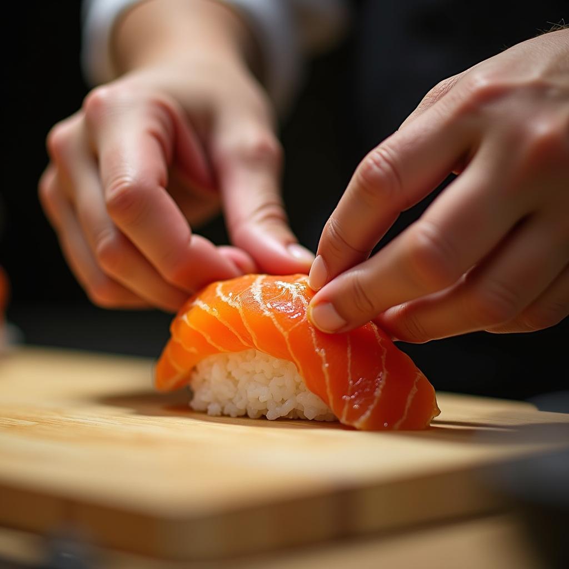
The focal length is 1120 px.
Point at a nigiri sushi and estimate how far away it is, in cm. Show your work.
Position in the image: (287, 360)
Edges: (171, 329), (435, 399)
Size in pixels = √((435 − 171)² + (399 − 329)²) = 273 px
Physical size ≈ 7.8 cm
Depth = focal length × physical size ÷ size in pixels = 1120 × 7.8 ÷ 273 = 32.0 cm
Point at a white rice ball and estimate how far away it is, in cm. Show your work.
Position in the image: (254, 387)
Edges: (191, 376), (329, 408)
Size in pixels = √((329 − 191)² + (408 − 376)²) = 142 px
Physical size ≈ 4.1 cm
Depth = focal length × physical size ÷ size in pixels = 1120 × 4.1 ÷ 142 = 32.3 cm
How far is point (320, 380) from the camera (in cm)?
30.6
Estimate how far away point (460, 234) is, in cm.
26.6
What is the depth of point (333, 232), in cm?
29.3
